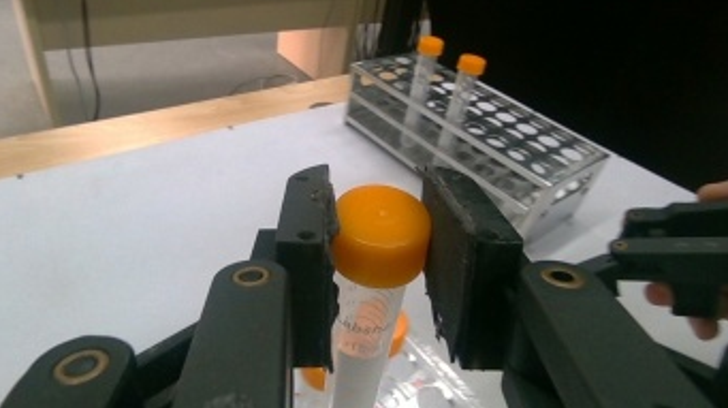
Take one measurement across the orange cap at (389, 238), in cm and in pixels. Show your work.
Actual span ~ 1.8 cm
Endpoints: (341, 233), (428, 242)
Span in pixels = sqrt((428 - 341)**2 + (242 - 233)**2) = 87 px
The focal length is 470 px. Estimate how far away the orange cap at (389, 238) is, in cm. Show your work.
Depth = focal length * actual span / span in pixels = 470 * 1.8 / 87 = 9.7 cm
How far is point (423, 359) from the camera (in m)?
0.221
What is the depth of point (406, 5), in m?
1.569
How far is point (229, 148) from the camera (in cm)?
47.0
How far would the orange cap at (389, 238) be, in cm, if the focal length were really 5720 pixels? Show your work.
Depth = focal length * actual span / span in pixels = 5720 * 1.8 / 87 = 118.3 cm
